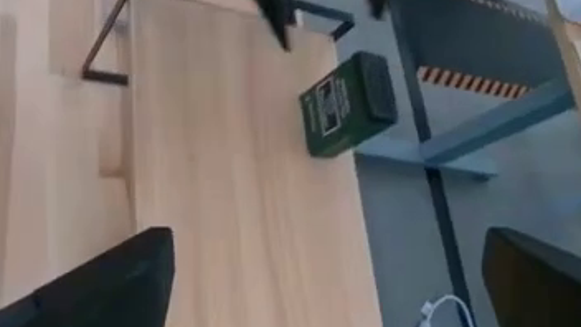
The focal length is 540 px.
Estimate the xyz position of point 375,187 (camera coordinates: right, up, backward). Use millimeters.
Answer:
(272, -76, -1721)

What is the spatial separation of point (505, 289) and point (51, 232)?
438mm

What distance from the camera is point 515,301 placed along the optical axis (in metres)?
0.10

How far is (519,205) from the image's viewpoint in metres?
2.11

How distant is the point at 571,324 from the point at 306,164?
1.198 feet

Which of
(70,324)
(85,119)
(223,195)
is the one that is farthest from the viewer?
(85,119)

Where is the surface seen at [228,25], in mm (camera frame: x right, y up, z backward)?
(-52, 116, -447)

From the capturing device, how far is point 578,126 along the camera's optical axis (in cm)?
255.9

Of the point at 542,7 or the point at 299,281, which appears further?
the point at 542,7

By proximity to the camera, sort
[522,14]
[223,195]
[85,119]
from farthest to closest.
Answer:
[522,14]
[85,119]
[223,195]

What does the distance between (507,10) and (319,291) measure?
254.1cm

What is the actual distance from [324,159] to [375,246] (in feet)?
4.06

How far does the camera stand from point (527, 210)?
83.61 inches

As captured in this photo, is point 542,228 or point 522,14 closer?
point 542,228

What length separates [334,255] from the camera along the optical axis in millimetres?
428

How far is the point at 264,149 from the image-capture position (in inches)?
16.75

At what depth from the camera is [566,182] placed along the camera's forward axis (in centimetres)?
234.6

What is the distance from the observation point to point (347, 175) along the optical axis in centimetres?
46.3

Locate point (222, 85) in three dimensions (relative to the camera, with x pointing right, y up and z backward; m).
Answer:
(-0.055, 0.062, -0.424)

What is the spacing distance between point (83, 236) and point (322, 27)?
289 millimetres

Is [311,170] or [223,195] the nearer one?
[223,195]

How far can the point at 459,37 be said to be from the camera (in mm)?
2280

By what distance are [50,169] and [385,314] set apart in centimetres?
128.2
